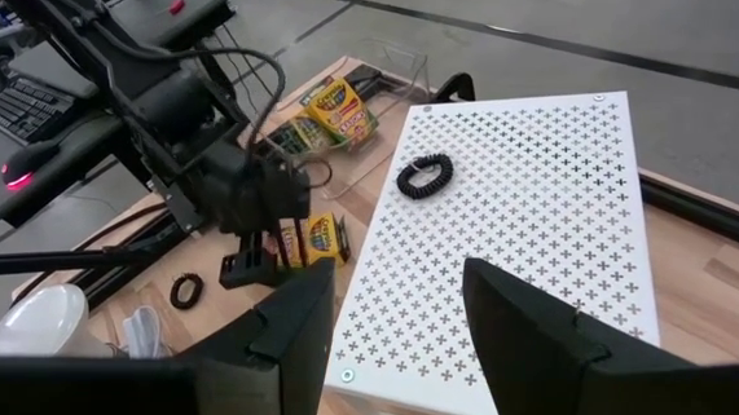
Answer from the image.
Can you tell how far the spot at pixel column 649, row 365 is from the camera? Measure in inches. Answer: 2.3
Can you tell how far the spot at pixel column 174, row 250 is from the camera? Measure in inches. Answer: 26.3
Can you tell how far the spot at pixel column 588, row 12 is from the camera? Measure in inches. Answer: 92.2
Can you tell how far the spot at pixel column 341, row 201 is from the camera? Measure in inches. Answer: 24.6
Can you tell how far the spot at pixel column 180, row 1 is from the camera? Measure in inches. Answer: 41.5
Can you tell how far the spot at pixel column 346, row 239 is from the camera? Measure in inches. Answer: 22.4
